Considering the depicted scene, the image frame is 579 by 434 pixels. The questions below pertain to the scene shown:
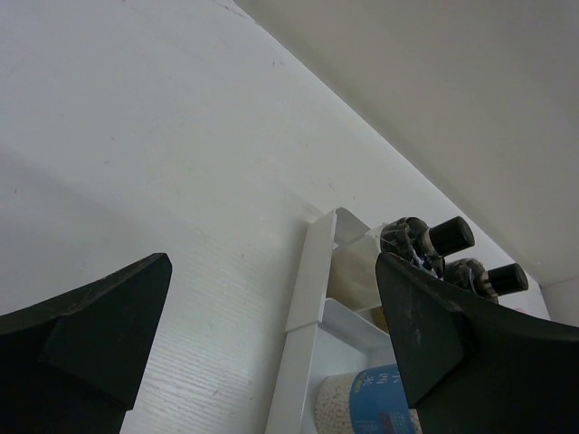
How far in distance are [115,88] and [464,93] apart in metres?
0.518

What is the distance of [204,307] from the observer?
0.261 m

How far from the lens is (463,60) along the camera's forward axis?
527 mm

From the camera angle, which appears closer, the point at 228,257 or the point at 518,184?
the point at 228,257

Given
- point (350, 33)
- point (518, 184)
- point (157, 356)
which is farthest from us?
point (518, 184)

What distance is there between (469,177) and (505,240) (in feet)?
0.678

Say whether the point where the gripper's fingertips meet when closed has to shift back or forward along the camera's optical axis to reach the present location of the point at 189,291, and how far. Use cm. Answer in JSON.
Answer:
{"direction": "forward", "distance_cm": 10.9}

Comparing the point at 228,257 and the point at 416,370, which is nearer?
the point at 416,370

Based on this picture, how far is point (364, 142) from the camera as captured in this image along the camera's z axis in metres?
0.556

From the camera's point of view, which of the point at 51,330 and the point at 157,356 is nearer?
the point at 51,330

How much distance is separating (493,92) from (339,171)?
0.303 metres

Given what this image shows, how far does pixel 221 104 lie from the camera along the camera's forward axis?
0.377 m

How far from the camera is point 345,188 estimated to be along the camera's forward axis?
460 mm

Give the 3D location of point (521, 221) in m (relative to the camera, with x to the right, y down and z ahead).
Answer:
(0.497, 0.000, 0.726)

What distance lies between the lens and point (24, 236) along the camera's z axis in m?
0.207

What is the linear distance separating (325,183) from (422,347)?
0.346 m

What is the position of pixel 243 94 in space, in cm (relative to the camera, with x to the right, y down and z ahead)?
(-4.5, -14.9, 41.0)

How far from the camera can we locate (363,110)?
1.978 feet

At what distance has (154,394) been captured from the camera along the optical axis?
21.4 cm

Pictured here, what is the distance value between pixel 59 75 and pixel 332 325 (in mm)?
304

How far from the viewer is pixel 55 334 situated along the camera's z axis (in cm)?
7.8

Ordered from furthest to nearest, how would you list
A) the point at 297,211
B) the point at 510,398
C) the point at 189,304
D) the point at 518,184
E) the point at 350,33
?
the point at 518,184
the point at 350,33
the point at 297,211
the point at 189,304
the point at 510,398

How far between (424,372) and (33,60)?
324 millimetres

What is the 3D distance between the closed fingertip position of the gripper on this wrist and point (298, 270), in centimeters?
19.0

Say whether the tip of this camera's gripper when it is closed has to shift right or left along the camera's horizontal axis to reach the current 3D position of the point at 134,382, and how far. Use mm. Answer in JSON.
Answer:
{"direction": "left", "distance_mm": 45}

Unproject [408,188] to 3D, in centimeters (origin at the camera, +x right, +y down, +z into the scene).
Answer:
(21.0, -5.6, 58.8)

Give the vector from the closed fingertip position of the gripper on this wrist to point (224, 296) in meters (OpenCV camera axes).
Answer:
(-0.041, 0.041, 0.127)
